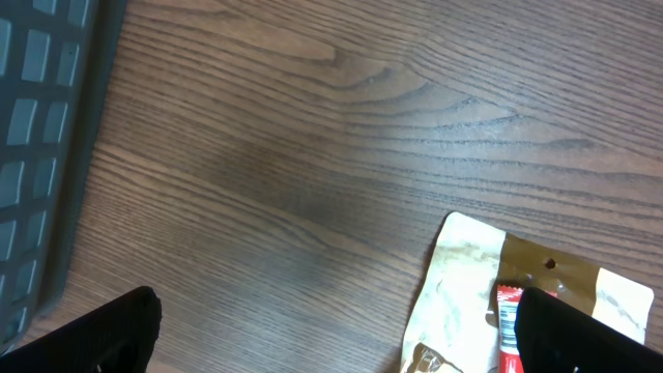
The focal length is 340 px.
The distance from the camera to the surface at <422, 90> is 9 inches.
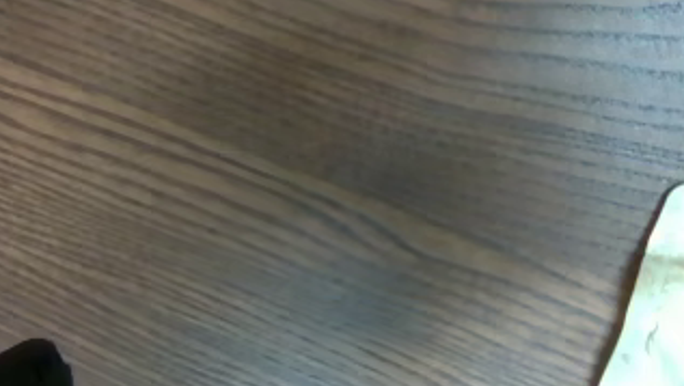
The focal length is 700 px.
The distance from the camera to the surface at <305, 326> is 11 inches.
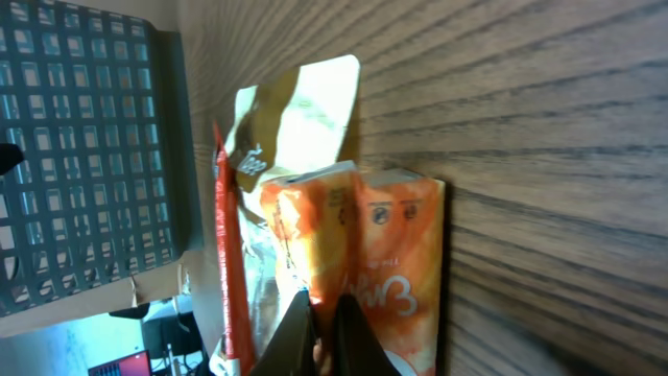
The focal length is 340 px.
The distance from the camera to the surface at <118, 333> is 109 inches.
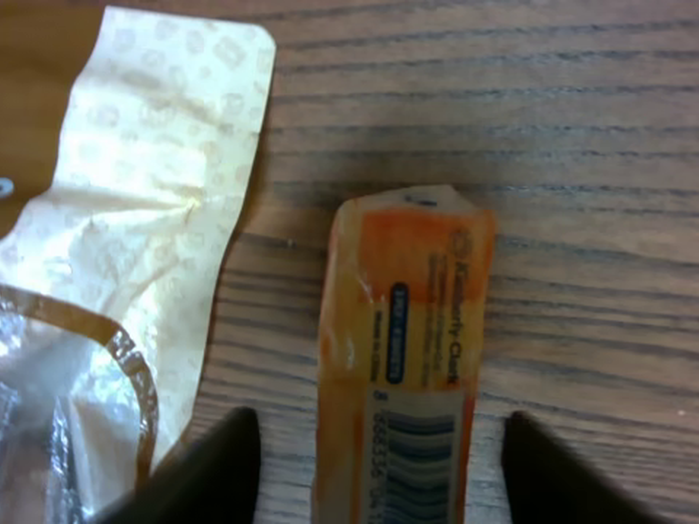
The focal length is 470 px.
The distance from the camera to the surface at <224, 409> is 5 inches.
